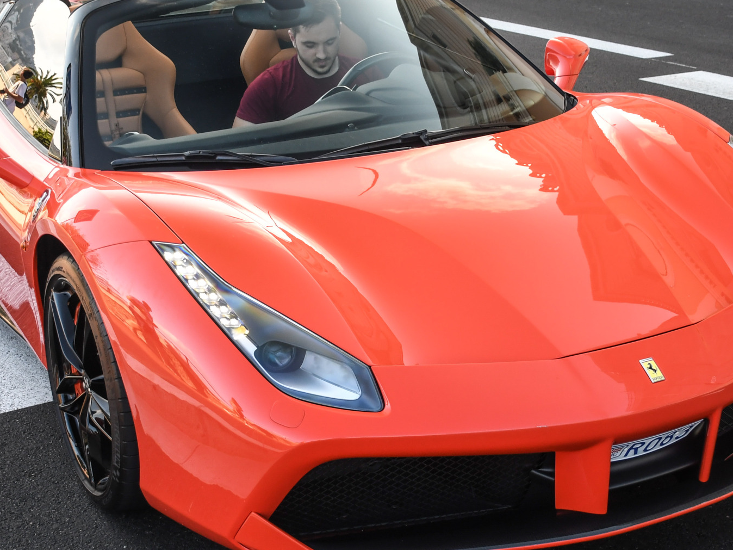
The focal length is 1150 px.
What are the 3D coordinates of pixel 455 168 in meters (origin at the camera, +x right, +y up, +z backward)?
(0.24, 0.29, -3.16)

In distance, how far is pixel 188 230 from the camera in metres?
2.84

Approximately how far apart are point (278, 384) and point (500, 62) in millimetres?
1763

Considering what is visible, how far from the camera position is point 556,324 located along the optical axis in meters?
2.57

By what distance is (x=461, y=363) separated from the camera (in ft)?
8.13

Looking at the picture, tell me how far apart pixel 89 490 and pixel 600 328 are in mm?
1489

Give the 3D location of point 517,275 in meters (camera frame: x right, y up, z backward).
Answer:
(0.36, 0.00, -2.71)

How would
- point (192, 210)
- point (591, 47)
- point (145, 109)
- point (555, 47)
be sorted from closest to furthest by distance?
point (192, 210), point (145, 109), point (555, 47), point (591, 47)

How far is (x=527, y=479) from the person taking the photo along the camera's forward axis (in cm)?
247

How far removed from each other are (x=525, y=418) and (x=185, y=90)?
179 cm

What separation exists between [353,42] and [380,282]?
1.32 meters

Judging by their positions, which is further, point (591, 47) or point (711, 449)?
point (591, 47)

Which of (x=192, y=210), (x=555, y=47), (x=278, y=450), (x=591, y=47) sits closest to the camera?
(x=278, y=450)

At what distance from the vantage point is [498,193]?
9.94 feet

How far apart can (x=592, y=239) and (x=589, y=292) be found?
0.74 feet

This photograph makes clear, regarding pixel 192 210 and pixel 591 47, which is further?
pixel 591 47

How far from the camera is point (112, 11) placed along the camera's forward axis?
3.56 meters

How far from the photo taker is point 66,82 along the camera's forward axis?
11.3 feet

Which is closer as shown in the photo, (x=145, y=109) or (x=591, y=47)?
(x=145, y=109)

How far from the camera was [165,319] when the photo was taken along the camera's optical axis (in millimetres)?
2655

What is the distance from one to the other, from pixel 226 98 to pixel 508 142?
932 millimetres

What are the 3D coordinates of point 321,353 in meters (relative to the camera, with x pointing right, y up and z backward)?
(-0.10, -0.17, -2.50)

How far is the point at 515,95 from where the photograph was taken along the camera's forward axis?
368 centimetres
